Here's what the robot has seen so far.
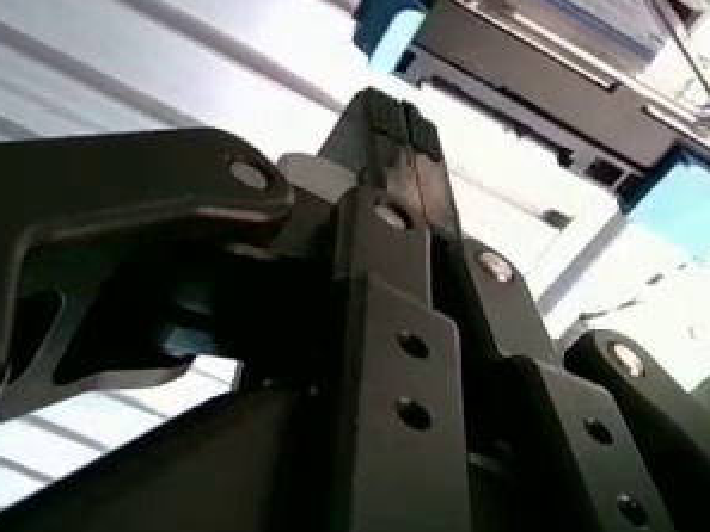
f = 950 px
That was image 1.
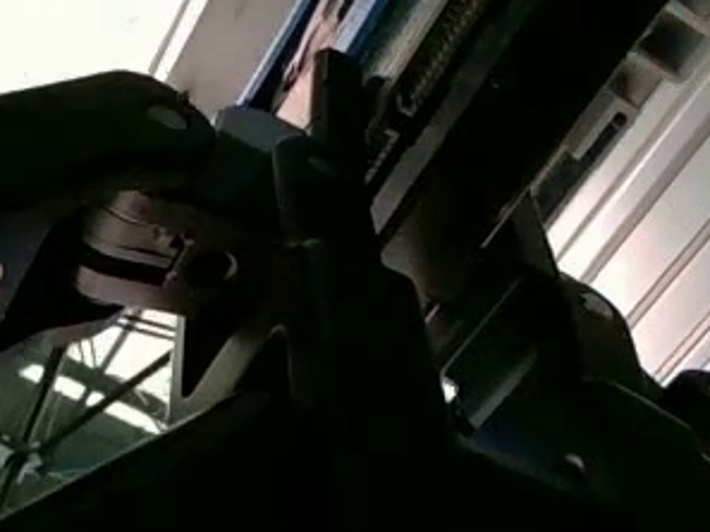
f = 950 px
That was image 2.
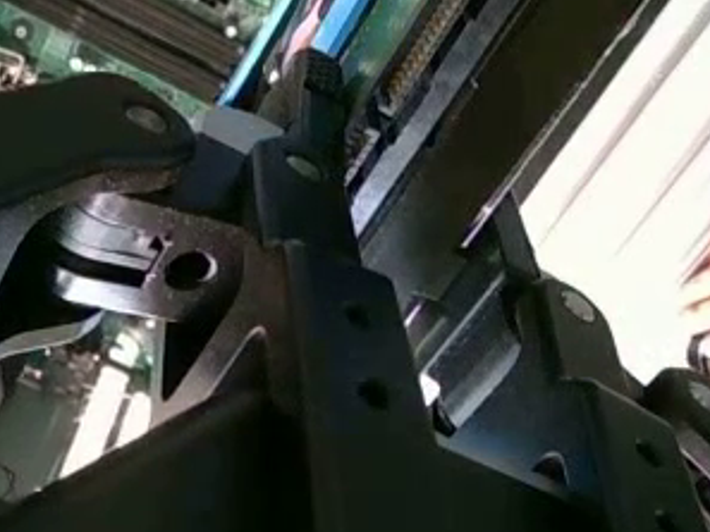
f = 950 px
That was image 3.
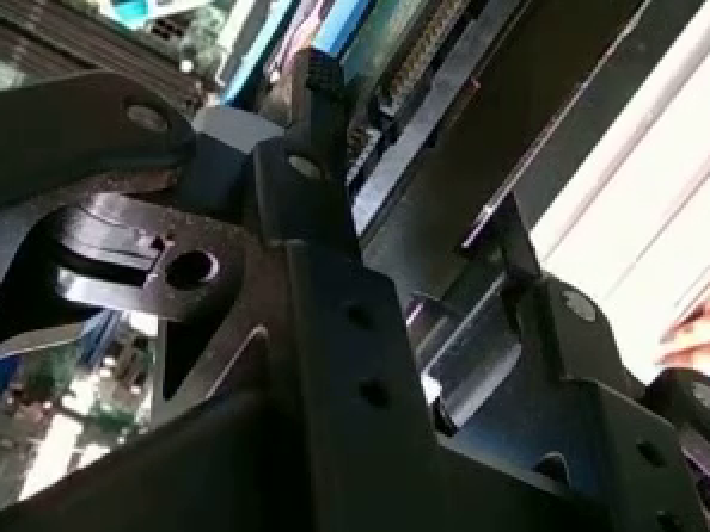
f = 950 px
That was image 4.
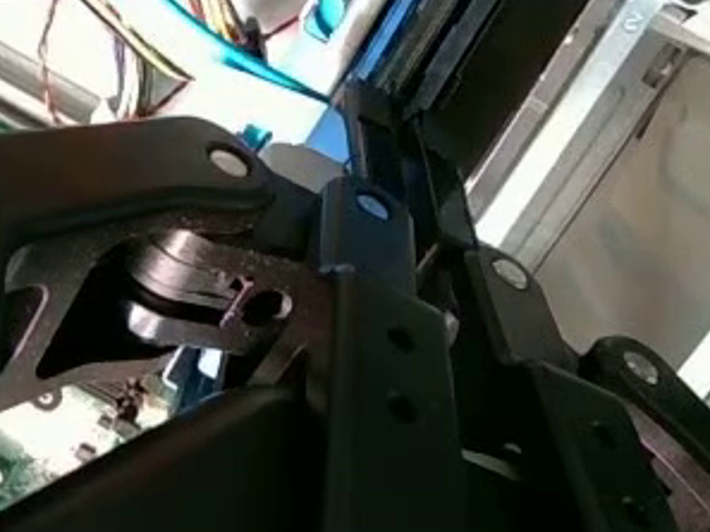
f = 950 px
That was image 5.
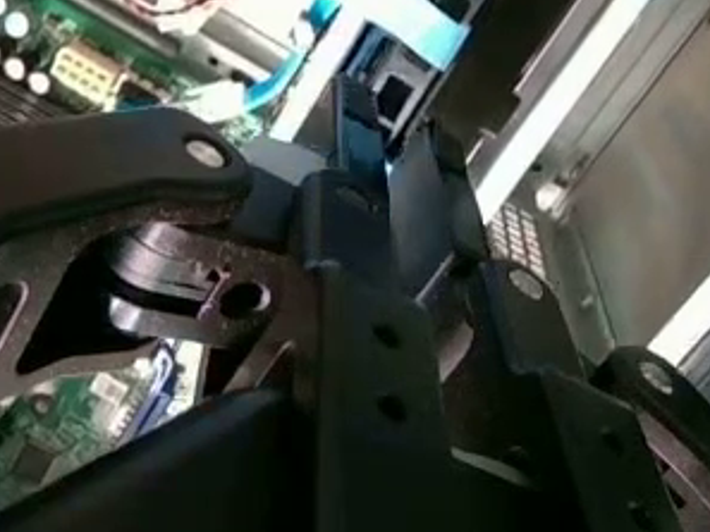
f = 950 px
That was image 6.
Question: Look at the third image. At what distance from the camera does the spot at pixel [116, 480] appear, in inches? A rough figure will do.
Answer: 3 in

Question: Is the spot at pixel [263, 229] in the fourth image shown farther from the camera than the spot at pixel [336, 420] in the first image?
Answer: Yep

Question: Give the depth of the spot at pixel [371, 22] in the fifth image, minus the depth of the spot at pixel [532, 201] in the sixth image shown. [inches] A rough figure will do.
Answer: -7 in

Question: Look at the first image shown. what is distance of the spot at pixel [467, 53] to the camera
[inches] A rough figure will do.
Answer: 8 in

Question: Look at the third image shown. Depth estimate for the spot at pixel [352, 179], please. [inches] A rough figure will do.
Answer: 6 in

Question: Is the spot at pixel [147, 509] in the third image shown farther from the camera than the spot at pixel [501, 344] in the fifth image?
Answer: Nope

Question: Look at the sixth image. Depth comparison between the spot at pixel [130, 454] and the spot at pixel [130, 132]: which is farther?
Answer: The spot at pixel [130, 132]

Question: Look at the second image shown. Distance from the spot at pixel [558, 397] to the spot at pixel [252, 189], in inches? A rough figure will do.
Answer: 2 in

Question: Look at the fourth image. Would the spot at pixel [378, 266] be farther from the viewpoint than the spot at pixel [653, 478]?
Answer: Yep

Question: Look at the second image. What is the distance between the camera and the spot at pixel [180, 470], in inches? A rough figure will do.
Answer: 3 in

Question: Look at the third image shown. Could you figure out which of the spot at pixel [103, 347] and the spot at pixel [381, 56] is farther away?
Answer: The spot at pixel [103, 347]

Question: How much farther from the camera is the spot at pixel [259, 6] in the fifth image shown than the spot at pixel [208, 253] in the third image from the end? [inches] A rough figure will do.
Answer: 7 in

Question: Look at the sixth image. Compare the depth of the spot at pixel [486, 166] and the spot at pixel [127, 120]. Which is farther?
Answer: The spot at pixel [486, 166]

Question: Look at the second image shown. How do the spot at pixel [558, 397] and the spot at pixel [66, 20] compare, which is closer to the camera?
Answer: The spot at pixel [558, 397]

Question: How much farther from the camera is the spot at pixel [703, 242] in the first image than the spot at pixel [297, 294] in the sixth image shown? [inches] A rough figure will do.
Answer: 5 in

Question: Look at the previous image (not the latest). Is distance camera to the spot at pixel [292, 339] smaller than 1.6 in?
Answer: Nope

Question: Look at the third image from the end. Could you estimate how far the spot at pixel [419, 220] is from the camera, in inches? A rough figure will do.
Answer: 6 in

